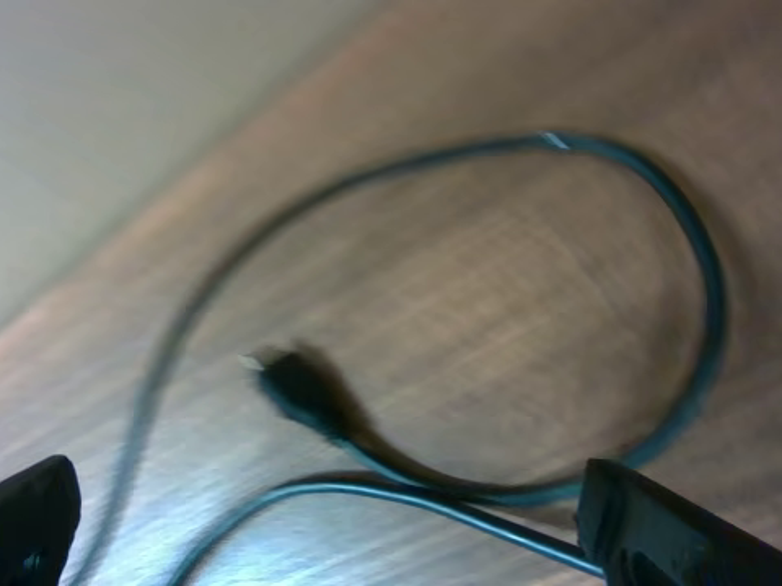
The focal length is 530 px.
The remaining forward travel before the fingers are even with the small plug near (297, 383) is 10.8 centimetres.
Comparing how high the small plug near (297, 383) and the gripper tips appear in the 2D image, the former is higher.
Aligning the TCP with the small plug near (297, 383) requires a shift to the left.
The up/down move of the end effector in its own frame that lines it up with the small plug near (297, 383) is 5.2 centimetres down.
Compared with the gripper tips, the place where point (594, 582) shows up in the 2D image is lower.
